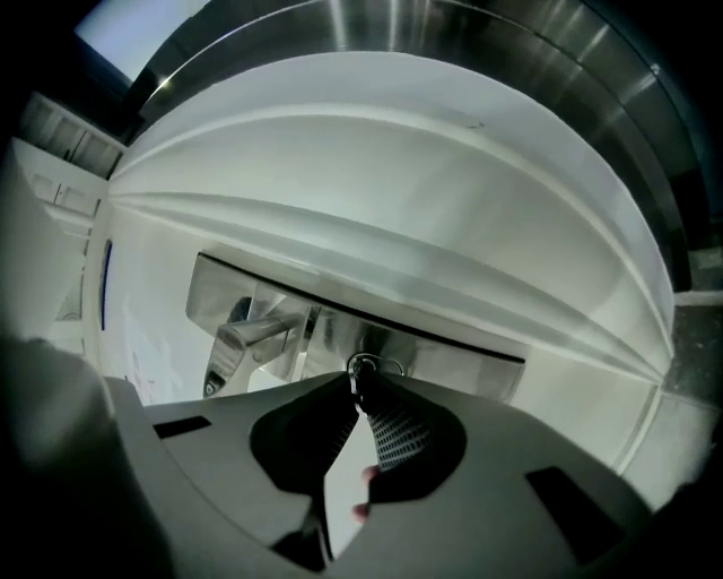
Next: the surface at (205, 322) or the surface at (231, 209), which is closer to the camera?

the surface at (231, 209)

Next: the key at (364, 365) or the surface at (438, 198), which is closer to the camera?

the surface at (438, 198)

Next: the surface at (461, 212) or the metal lock plate at (452, 354), which is closer to the camera?

the surface at (461, 212)

Next: the surface at (397, 202) or the surface at (362, 325), which is closer to the camera?

the surface at (397, 202)

